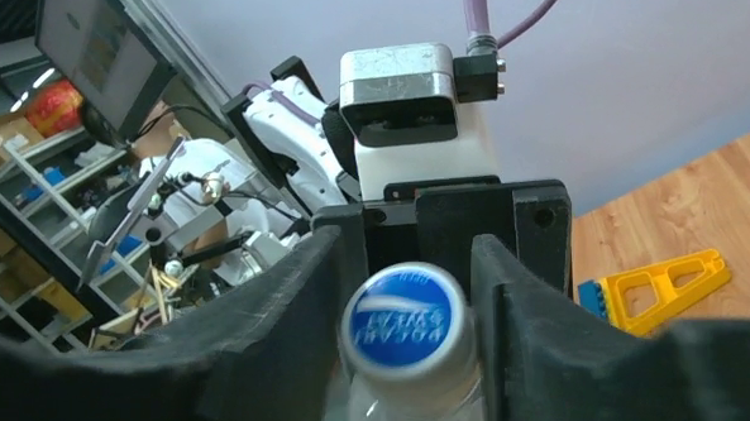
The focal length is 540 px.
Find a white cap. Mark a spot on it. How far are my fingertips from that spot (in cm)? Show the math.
Where the fingertips would meet: at (406, 238), depth: about 14.9 cm
White cap: at (405, 324), depth: about 12.1 cm
Forward = object depth - fingertip depth = 12.1 - 14.9 = -2.8 cm
Right of the fingertips: about 0.1 cm
Down from the fingertips: about 1.6 cm
Straight-line distance = sqrt(forward^2 + right^2 + down^2) = sqrt((-2.8)^2 + 0.1^2 + 1.6^2) = 3.2 cm
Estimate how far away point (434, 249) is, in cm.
22.5
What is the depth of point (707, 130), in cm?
72.3
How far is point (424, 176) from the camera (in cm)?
23.0
